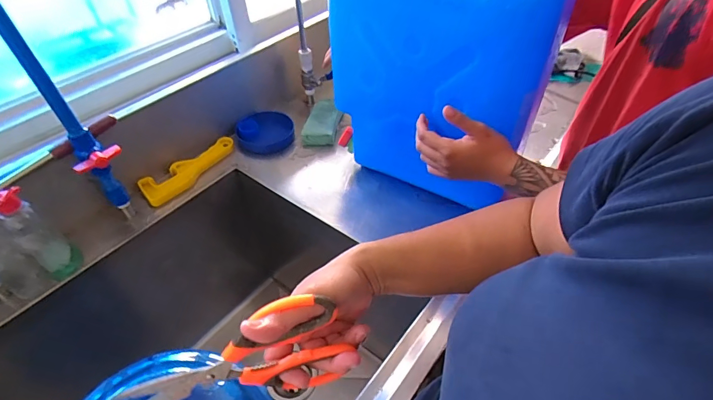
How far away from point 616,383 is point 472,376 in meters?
0.08

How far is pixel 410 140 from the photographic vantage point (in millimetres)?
646

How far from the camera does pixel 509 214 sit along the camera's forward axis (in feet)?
1.29

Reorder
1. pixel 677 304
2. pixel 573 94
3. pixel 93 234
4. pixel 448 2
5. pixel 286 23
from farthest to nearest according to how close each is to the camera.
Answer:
pixel 573 94, pixel 286 23, pixel 93 234, pixel 448 2, pixel 677 304

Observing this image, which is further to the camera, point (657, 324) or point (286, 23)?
point (286, 23)

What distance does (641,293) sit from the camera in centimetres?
18.4

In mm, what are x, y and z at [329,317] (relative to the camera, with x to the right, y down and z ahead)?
(-22, 95, 324)

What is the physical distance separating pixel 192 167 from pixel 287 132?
0.20 meters

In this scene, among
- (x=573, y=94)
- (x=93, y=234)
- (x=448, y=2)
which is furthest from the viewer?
(x=573, y=94)

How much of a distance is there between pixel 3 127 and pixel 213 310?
24.79 inches

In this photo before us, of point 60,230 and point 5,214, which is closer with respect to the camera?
point 5,214

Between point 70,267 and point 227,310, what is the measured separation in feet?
1.68

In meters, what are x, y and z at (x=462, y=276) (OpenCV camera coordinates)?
(0.103, 0.074, 0.387)

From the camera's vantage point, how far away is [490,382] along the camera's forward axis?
0.748 feet

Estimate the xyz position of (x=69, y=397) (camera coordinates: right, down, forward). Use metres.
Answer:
(-0.675, 0.464, 0.939)

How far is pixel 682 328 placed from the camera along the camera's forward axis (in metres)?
0.16

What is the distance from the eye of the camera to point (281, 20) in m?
0.89

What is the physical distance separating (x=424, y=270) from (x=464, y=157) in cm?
21.0

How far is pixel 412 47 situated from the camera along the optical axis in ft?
1.74

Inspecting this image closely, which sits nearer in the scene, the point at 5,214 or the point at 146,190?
the point at 5,214

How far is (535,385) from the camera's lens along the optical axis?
20.6 centimetres

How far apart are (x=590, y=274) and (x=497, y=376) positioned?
76 millimetres

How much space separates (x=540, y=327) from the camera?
8.75 inches
